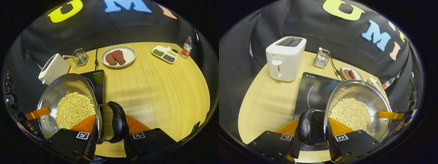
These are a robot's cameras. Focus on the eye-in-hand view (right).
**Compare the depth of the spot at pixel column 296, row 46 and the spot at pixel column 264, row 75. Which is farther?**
That's the spot at pixel column 264, row 75.

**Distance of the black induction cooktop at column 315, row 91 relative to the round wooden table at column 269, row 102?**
That's roughly 18.6 centimeters.

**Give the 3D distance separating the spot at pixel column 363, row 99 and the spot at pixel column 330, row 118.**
Roughly 18.1 centimeters.

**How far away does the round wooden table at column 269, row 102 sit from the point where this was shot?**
I'd say 19.4 centimeters.

